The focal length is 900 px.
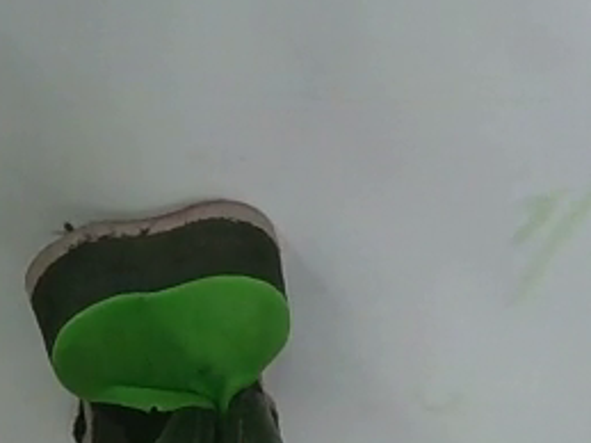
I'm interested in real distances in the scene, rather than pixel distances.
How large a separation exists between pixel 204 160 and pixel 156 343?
0.090 feet

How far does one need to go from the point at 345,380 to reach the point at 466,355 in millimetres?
23

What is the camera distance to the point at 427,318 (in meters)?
0.158

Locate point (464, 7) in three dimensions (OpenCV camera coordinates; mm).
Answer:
(21, -26, 114)

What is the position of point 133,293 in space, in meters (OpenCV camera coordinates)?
(-0.023, 0.010, 0.127)

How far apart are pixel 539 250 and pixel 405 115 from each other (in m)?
0.037

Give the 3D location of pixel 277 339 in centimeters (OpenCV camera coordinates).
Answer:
(-0.3, 1.8, 13.4)

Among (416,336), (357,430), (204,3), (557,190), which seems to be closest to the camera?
(204,3)

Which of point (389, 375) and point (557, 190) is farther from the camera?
point (389, 375)

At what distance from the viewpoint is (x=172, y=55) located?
0.118m

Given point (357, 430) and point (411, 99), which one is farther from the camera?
point (357, 430)

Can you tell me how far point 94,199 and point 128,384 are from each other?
1.12 inches

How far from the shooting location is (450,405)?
0.585 ft

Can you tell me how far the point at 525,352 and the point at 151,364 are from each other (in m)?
0.073

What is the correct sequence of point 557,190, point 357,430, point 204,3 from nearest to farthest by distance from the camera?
point 204,3 < point 557,190 < point 357,430

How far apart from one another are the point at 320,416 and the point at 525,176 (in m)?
0.070

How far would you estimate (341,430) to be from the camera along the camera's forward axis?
18.3 centimetres

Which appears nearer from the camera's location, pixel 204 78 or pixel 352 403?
pixel 204 78

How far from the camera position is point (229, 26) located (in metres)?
0.115

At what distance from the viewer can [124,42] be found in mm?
116

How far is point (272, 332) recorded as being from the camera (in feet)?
0.438

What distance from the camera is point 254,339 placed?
132mm

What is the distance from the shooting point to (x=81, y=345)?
0.427 feet
